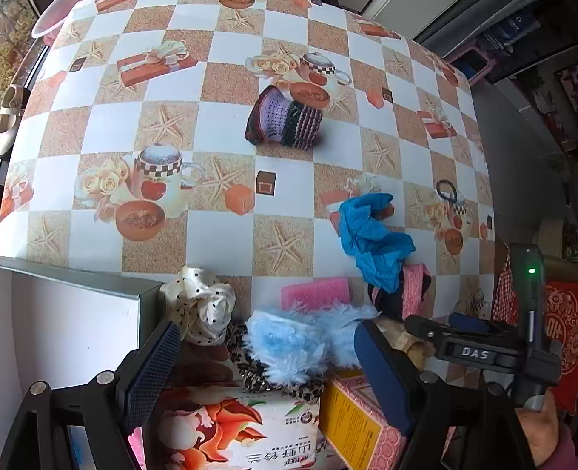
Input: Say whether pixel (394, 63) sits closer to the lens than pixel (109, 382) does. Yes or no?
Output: no
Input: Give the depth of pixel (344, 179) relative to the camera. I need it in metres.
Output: 0.297
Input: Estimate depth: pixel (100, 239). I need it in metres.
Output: 0.211
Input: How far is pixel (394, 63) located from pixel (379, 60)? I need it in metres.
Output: 0.033
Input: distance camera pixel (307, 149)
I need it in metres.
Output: 0.269
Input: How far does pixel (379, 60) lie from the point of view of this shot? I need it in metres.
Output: 0.338
